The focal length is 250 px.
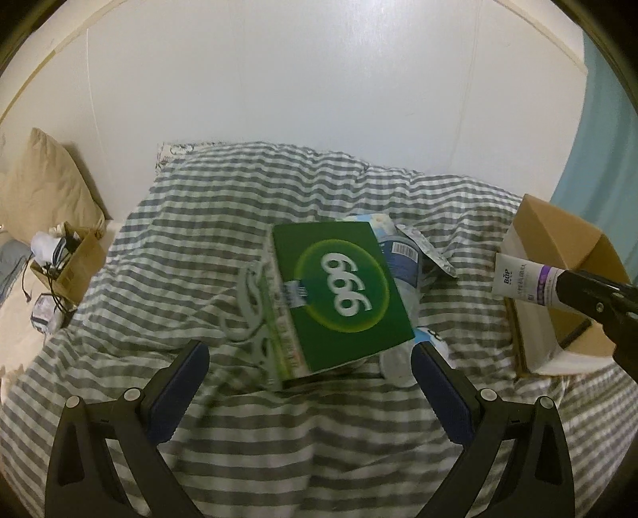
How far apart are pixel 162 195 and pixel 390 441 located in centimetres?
36.6

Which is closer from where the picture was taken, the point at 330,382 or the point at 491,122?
the point at 330,382

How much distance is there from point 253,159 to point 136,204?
1.340 feet

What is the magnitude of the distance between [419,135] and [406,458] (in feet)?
1.440

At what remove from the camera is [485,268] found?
0.262 m

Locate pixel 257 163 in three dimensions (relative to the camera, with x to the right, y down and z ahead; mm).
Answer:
(-72, -149, 308)

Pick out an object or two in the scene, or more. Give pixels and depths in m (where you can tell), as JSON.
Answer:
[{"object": "open cardboard box", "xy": [558, 255]}, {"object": "grey-and-white striped duvet", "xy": [239, 438], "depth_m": 0.122}, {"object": "beige pillow", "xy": [40, 187]}]

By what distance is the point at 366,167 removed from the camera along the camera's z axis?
13.87 inches

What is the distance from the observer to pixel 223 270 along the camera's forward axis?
257 mm

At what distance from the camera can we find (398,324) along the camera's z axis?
5.36 inches

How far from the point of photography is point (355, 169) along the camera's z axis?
0.334 m

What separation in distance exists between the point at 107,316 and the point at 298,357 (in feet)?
0.706

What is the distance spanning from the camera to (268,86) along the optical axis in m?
0.310

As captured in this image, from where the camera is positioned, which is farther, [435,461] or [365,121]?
[365,121]

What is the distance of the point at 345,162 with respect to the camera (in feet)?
1.109

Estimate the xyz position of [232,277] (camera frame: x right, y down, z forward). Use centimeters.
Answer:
(-8.4, 0.7, 25.5)

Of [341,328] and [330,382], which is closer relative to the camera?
[341,328]

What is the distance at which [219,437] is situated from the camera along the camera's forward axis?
11.9 cm
